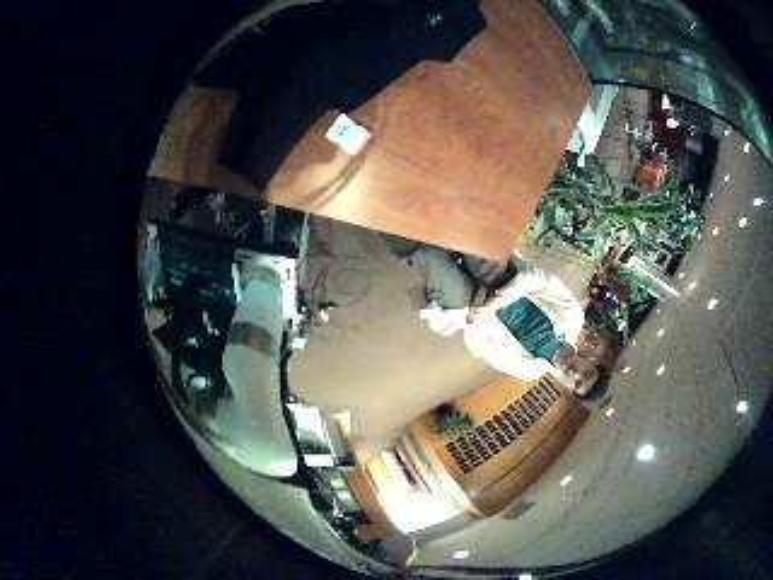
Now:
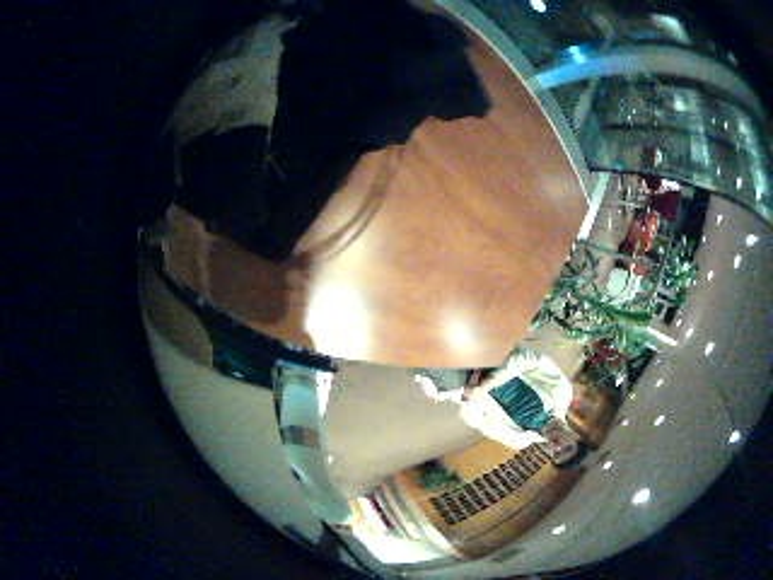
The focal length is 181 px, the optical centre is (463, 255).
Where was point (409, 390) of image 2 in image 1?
[418, 330]
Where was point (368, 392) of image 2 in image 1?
[375, 334]
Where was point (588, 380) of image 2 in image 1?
[590, 325]
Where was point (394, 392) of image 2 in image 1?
[402, 332]
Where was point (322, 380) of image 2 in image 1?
[287, 274]
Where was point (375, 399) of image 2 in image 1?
[383, 342]
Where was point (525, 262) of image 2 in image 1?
[524, 115]
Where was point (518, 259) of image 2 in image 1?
[514, 107]
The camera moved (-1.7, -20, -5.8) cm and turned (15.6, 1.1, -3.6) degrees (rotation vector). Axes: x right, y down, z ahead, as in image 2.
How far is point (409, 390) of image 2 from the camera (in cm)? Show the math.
Match in image 1: (418, 330)
Lens distortion: too large to triangulate
Estimated depth ≈ 141.9 cm
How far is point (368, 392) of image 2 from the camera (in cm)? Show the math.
Match in image 1: (375, 334)
Lens distortion: too large to triangulate
Estimated depth ≈ 118.9 cm
